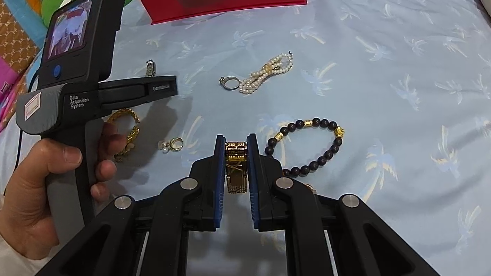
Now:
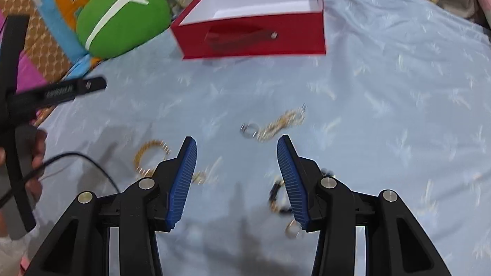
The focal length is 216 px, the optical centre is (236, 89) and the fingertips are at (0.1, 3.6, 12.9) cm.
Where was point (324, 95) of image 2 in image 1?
[312, 40]
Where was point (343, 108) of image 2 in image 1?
[334, 53]
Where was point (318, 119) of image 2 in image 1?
[309, 64]
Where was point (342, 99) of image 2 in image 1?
[331, 43]
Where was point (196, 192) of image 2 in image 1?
[173, 162]
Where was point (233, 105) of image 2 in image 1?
[209, 60]
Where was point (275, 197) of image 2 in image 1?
[272, 152]
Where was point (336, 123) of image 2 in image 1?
[331, 67]
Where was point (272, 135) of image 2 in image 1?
[258, 85]
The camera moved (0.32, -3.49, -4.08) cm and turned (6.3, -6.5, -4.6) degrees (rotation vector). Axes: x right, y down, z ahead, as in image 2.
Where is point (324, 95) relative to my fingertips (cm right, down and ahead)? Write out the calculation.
Match in image 1: (312, 40)
Lens distortion: too large to triangulate
Estimated depth ≈ 30.8 cm
Right of the camera ≈ 13.3 cm
Down from the camera ≈ 1.0 cm
From the fingertips = (right, down, depth) - fingertips = (13.3, 1.0, 30.8) - (0.1, 3.6, 12.9) = (13.2, -2.6, 17.9) cm
Between the fingers? no
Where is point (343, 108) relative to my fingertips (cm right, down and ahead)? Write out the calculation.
Match in image 1: (334, 53)
Lens distortion: too large to triangulate
Estimated depth ≈ 27.8 cm
Right of the camera ≈ 15.1 cm
Down from the camera ≈ 2.8 cm
From the fingertips = (right, down, depth) - fingertips = (15.1, 2.8, 27.8) - (0.1, 3.6, 12.9) = (15.0, -0.8, 14.9) cm
Between the fingers? no
